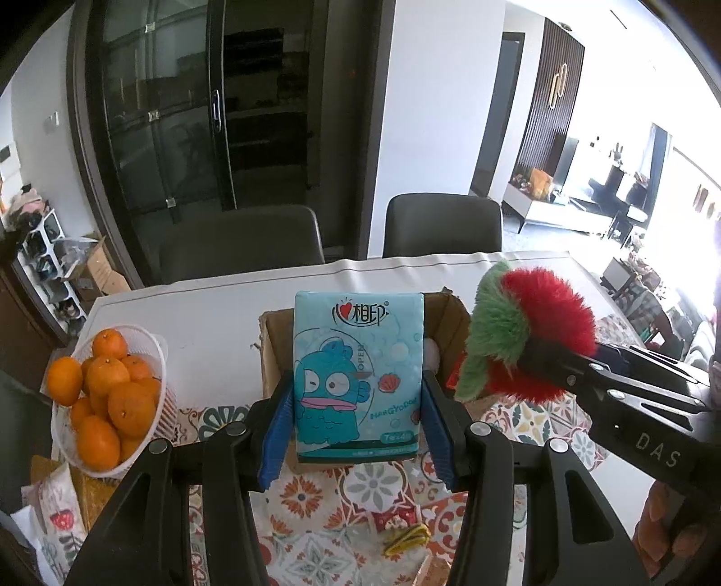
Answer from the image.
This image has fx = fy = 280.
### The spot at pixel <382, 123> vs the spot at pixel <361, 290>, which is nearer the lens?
spot at pixel <361, 290>

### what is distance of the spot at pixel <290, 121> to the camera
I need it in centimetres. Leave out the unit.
225.9

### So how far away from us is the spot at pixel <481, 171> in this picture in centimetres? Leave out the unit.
279.1

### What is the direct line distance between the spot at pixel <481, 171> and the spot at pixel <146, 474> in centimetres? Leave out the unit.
355.3

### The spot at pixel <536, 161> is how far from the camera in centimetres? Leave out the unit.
216.3

